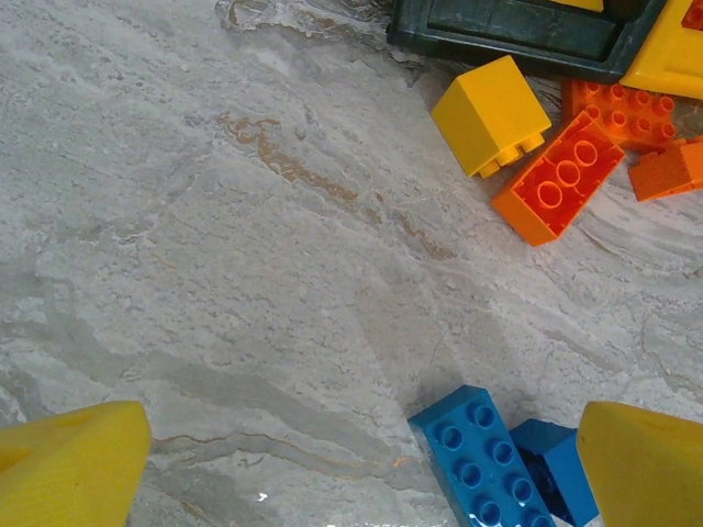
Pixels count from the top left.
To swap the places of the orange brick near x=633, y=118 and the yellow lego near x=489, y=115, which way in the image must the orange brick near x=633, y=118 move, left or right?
left
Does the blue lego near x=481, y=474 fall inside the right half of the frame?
yes
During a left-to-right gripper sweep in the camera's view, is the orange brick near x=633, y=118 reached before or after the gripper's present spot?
after
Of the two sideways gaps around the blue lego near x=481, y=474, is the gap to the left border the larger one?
yes
